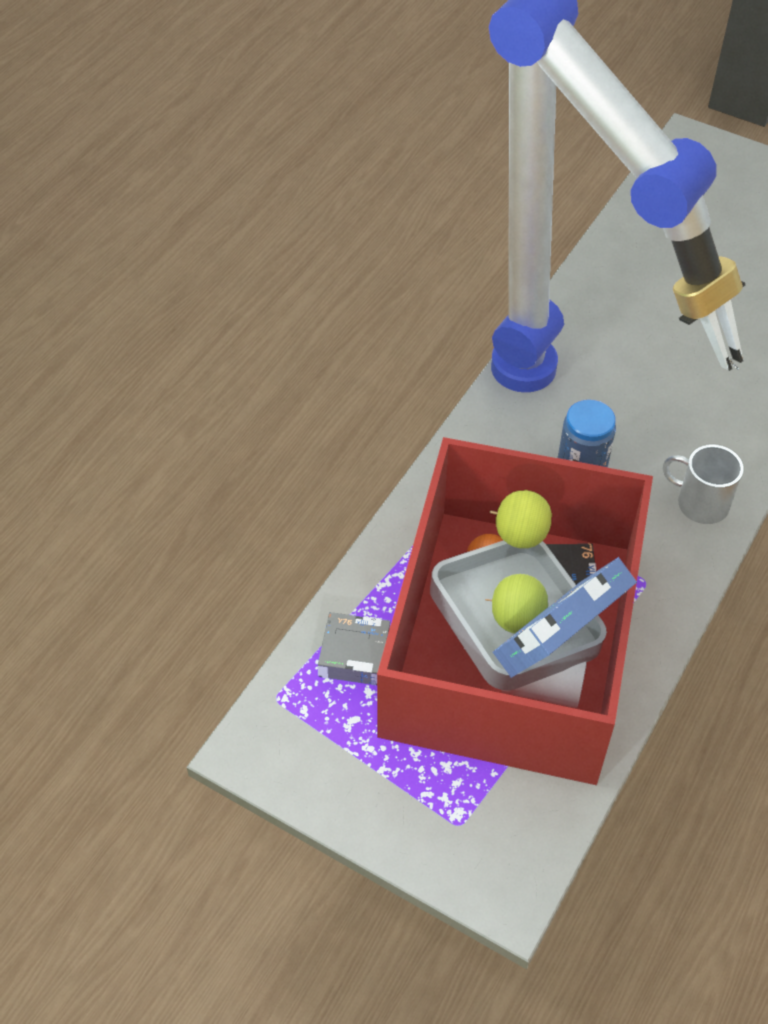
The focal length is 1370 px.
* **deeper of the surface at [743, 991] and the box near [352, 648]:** The surface at [743, 991].
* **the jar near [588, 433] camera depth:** 2.02 m.
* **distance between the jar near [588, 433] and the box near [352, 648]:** 0.48 m.
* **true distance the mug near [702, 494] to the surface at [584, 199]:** 1.61 m.
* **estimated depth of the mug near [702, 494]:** 2.02 m.
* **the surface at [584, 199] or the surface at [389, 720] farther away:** The surface at [584, 199].
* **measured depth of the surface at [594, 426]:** 2.02 m.
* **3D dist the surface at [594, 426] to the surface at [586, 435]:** 0.02 m.
